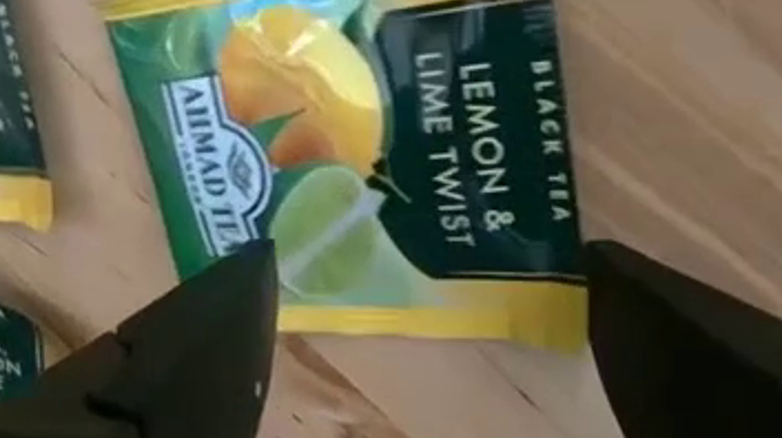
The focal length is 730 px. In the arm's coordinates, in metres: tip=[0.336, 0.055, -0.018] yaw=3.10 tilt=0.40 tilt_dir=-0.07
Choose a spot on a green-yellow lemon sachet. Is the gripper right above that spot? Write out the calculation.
Green-yellow lemon sachet: pixel (359, 120)
Where the gripper would land: (454, 259)
Error right in the picture ≈ -0.016 m
Error up in the picture ≈ 0.020 m
Picture right, in the arm's axes = (cos(yaw), sin(yaw)) = (cos(3.10), sin(3.10)) = (-0.999, 0.042)
Picture up, in the arm's axes = (-sin(yaw), cos(yaw)) = (-0.042, -0.999)
Move = error right × picture right + error up × picture up = -0.016 × (-0.999, 0.042) + 0.020 × (-0.042, -0.999) = (0.015, -0.021) m
New position = tip + move = (0.336, 0.055) + (0.015, -0.021) = (0.351, 0.034) m
Distance to move = √(0.015² + (-0.021)²) = 0.026 m
Lined up (within 0.02 m)? 0.026 ≥ 0.02, so no
